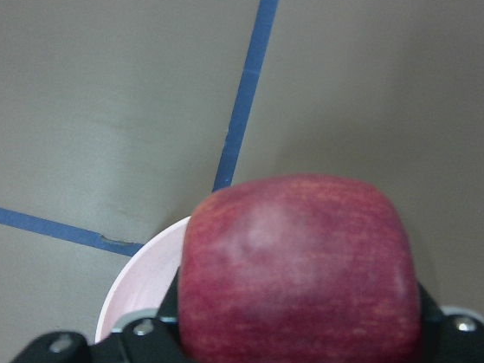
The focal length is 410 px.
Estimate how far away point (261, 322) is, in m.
0.104
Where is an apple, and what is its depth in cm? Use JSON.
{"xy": [299, 289], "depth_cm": 10.6}
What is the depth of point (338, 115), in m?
0.235
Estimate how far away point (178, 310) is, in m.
0.117
